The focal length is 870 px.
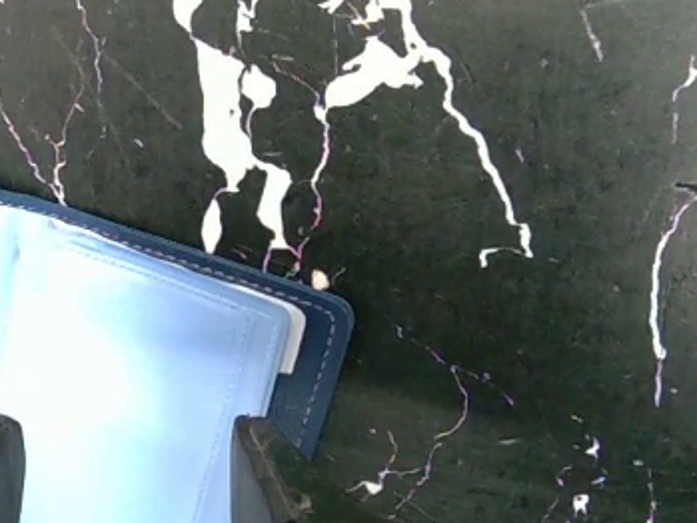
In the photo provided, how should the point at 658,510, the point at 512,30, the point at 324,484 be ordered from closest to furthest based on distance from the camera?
1. the point at 324,484
2. the point at 512,30
3. the point at 658,510

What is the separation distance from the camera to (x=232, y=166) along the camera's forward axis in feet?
0.627

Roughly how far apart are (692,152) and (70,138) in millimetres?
127

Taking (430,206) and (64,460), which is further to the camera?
(64,460)

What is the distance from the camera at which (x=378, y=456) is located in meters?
0.203

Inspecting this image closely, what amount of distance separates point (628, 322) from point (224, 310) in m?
0.082

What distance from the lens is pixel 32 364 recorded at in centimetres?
21.1

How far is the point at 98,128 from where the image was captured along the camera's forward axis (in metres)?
0.195

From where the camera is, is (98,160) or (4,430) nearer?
(4,430)

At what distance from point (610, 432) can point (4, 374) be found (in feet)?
0.473

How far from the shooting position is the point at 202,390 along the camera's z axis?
199mm

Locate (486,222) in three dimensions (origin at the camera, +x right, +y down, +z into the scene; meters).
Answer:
(0.026, -0.007, 0.182)

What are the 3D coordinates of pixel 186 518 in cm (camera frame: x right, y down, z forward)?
(-4.0, 6.3, 20.7)

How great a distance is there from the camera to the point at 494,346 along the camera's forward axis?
189 millimetres

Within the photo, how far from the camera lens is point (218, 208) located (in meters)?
0.194

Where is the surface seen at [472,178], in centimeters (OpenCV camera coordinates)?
(2.3, -1.6, 18.0)

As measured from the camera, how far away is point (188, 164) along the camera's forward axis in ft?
0.633

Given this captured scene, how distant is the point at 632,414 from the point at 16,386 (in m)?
0.144

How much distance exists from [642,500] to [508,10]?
10.3cm

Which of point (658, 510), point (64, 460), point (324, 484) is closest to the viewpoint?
point (324, 484)

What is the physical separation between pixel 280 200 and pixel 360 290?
0.026 meters

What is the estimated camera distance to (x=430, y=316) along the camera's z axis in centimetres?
19.1

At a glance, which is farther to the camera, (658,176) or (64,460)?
(64,460)
